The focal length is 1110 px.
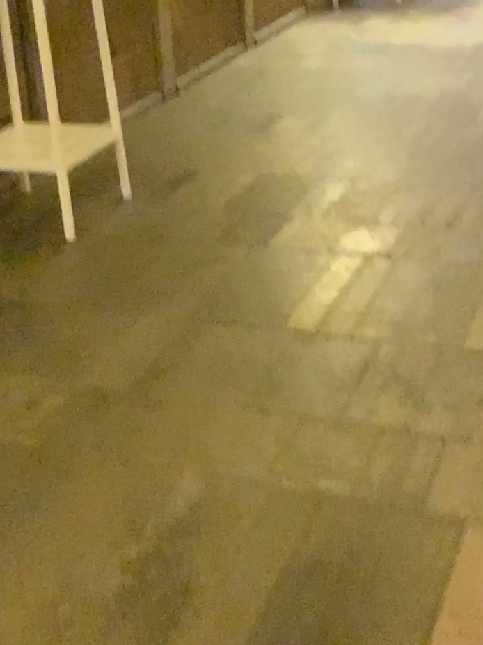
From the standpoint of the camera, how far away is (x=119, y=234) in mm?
3979

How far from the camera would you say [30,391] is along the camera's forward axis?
2912mm

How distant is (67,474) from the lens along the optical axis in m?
2.51

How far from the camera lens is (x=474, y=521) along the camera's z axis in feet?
7.53

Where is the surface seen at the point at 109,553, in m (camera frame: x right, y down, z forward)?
(-0.26, 0.46, 2.23)

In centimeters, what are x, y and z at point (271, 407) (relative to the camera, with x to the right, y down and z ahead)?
(7, 21, 278)

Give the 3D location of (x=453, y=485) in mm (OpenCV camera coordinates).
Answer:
(456, 349, 2421)

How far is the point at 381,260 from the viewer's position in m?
3.56

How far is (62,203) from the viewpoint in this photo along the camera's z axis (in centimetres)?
386

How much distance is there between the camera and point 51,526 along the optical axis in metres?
2.32

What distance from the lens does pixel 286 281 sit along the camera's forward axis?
3473mm

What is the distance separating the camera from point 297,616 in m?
2.06
